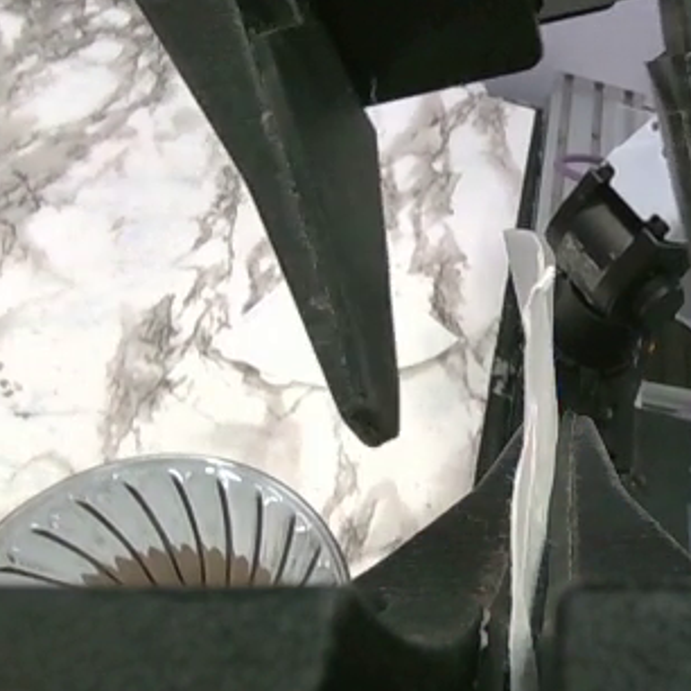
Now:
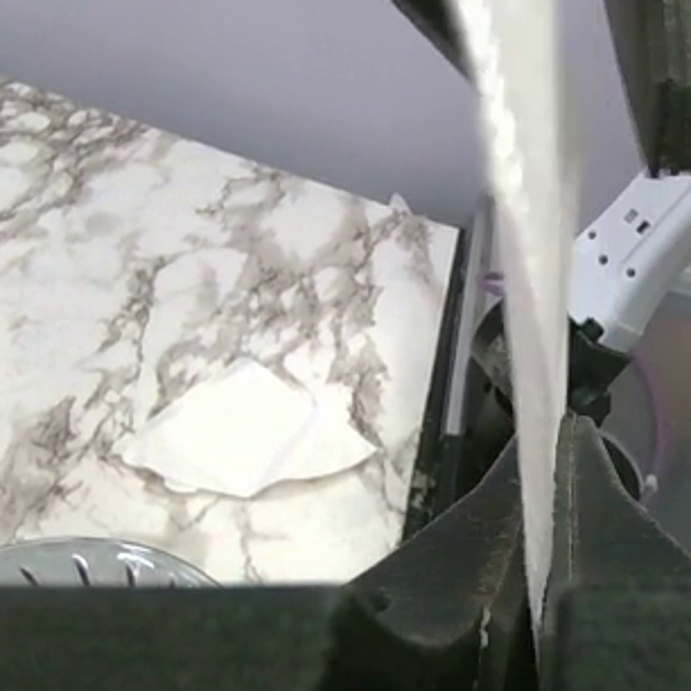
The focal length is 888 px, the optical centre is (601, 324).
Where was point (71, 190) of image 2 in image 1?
[155, 88]
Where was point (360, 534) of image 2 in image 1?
[444, 422]
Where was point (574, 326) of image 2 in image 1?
[646, 220]
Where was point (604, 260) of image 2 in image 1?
[666, 154]
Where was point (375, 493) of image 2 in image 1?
[458, 382]
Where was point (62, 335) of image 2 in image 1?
[158, 234]
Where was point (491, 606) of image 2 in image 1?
on the gripper
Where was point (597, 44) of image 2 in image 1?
out of view
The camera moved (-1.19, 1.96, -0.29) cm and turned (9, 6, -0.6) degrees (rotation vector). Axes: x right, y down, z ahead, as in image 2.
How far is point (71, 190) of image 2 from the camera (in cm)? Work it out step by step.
Same point in image 1: (155, 88)
Lens distortion: too large to triangulate
Depth by eye ~ 64.3 cm
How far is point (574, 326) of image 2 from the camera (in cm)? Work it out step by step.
Same point in image 1: (646, 220)
Lens distortion: small
Without the rotation = (646, 220) rotated by (-9, -6, 0.6) degrees = (553, 360)
Shift in y = 360 - 326 = 34 px
Pixels from centre = 360 - 324 = 36 px
Depth = (focal length * move down - pixels from centre * move ahead) / shift = (888 * 1.96 - 36 * (-0.29)) / 34 = (1740.48 - (-10.44)) / 34 = 1750.92 / 34 = 51.5 cm
